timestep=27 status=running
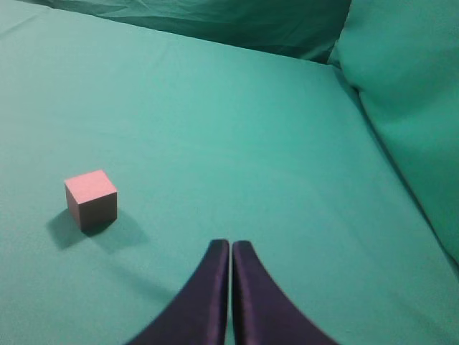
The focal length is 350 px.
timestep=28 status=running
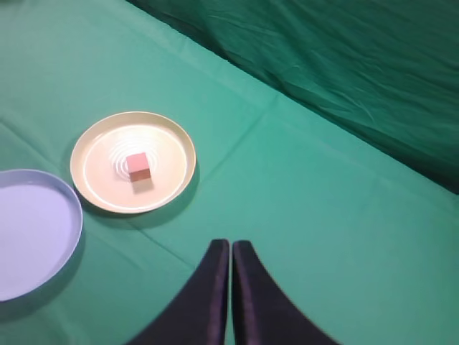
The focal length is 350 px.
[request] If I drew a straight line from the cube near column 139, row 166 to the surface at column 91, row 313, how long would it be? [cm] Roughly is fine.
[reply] 20 centimetres
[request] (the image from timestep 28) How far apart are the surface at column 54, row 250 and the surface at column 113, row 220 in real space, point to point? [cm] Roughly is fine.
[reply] 8 centimetres
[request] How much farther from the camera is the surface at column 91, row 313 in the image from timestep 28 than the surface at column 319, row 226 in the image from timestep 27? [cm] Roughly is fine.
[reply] 13 centimetres
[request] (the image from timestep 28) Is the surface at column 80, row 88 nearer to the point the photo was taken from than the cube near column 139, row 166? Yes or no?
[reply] no
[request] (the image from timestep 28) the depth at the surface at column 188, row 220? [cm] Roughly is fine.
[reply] 53 centimetres
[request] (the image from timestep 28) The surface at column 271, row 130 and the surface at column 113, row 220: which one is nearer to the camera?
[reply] the surface at column 113, row 220
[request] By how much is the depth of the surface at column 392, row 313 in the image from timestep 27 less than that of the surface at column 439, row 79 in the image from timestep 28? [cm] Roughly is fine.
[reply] 26 centimetres
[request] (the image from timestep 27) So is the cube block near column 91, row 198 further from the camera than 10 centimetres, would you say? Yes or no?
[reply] yes
